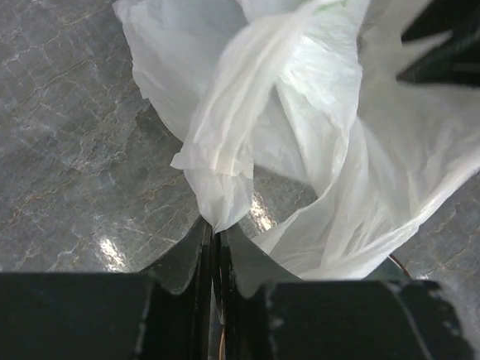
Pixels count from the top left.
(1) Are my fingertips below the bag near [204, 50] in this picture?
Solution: yes
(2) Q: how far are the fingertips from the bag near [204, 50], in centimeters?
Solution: 16.9 cm
